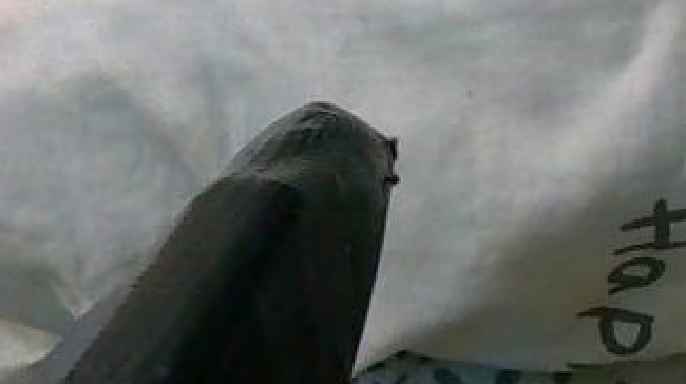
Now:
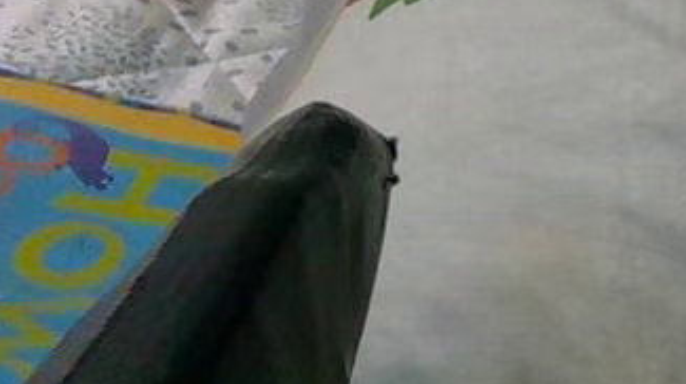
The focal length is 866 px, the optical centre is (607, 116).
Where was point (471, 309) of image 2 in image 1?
[146, 11]
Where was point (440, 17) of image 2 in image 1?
out of view
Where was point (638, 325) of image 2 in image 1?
[310, 6]
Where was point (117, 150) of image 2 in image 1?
out of view
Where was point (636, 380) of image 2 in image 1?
[313, 58]
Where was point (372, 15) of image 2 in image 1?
out of view
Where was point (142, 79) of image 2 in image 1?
out of view
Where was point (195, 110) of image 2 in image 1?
out of view
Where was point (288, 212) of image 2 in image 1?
on the gripper
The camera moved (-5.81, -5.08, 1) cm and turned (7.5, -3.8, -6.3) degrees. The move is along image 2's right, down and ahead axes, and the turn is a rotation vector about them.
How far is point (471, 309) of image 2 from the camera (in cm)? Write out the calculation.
Match in image 1: (146, 11)
Lens distortion: small
Without the rotation = (146, 11) rotated by (-7.5, 3.8, 6.3) degrees = (229, 81)
Parallax in x = 229 - 471 = -242 px
Pixels from centre = 229 - 607 = -378 px
Depth = (focal length * move right - pixels from centre * move ahead) / parallax = (866 * (-5.81) - (-378) * 1) / (-242) = (-5031.46 - (-378)) / (-242) = -4653.46 / (-242) = 19.2 cm
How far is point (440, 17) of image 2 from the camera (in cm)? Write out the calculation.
Match in image 1: out of view, so can't triangulate
Depth by eye ~ 24.4 cm
